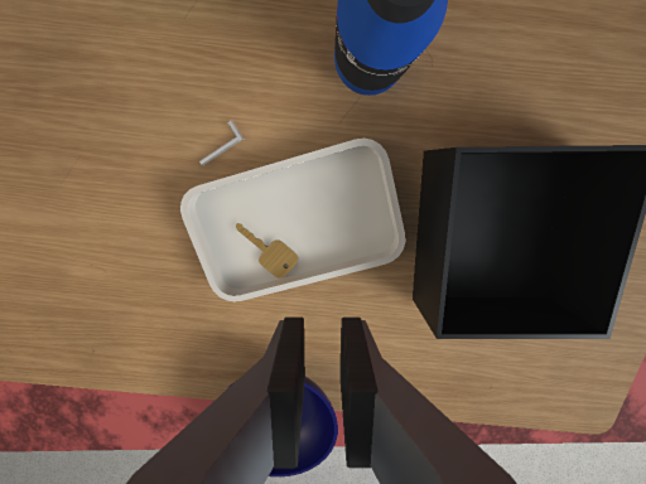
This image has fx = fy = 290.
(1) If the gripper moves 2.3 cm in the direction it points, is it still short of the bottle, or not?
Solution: Yes
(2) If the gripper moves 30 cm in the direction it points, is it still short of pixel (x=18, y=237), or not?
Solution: No
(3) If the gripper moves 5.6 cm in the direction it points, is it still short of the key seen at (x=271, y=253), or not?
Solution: Yes
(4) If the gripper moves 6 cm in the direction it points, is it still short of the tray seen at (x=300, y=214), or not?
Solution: Yes
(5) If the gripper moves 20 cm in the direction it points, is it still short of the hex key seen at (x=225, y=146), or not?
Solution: No
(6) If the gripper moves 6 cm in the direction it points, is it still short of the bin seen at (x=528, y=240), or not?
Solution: Yes
